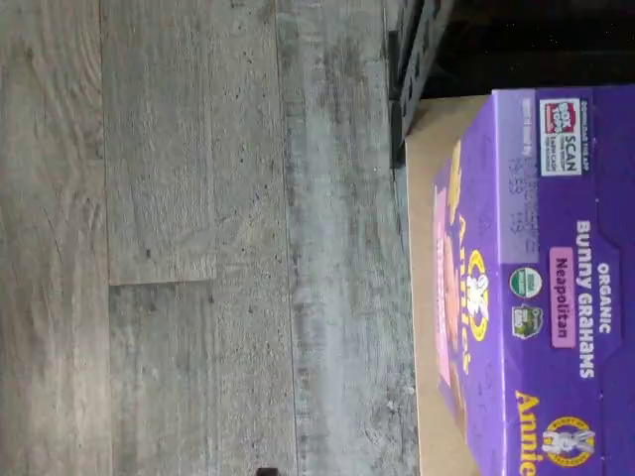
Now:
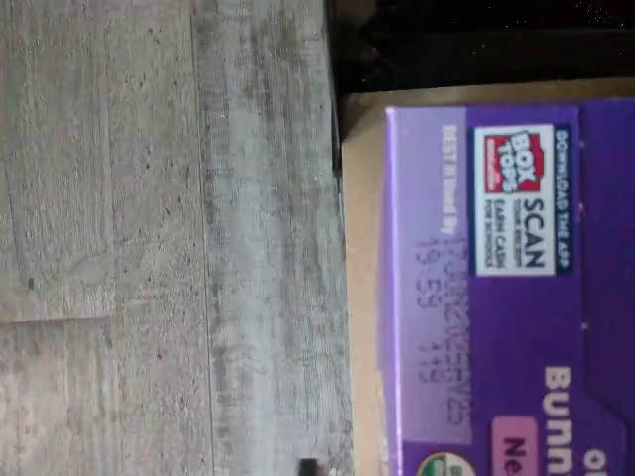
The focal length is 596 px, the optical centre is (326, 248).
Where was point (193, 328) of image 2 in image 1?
[278, 289]
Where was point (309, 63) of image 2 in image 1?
[370, 79]
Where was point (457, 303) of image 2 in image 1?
[531, 190]
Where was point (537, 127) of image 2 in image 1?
[571, 99]
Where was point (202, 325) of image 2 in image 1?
[285, 287]
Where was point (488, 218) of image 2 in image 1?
[547, 146]
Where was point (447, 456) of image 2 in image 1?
[526, 269]
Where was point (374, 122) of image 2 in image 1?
[432, 120]
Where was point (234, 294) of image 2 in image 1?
[310, 261]
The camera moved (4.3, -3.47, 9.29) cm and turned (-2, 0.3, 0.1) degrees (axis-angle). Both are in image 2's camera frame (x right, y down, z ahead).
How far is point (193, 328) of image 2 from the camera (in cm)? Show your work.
Match in image 1: (278, 289)
Lens distortion: small
Corrected for the turn = (278, 289) rotated by (2, -0.3, -0.1) degrees = (275, 268)
Disparity in x = 275 - 193 = 82 px
Pixels from centre = 275 - 326 = -51 px
Depth = (focal length * move right - pixels from centre * move ahead) / disparity = (596 * 4.3 - (-51) * 9.29) / 82 = (2562.8 - (-473.79)) / 82 = 3036.59 / 82 = 37.0 cm
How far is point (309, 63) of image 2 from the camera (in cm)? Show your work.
Match in image 1: (370, 79)
Lens distortion: small
Corrected for the turn = (370, 79) rotated by (2, -0.3, -0.1) degrees = (367, 56)
Disparity in x = 367 - 309 = 58 px
Pixels from centre = 367 - 326 = 41 px
Depth = (focal length * move right - pixels from centre * move ahead) / disparity = (596 * 4.3 - 41 * 9.29) / 58 = (2562.8 - 380.89) / 58 = 2181.91 / 58 = 37.6 cm
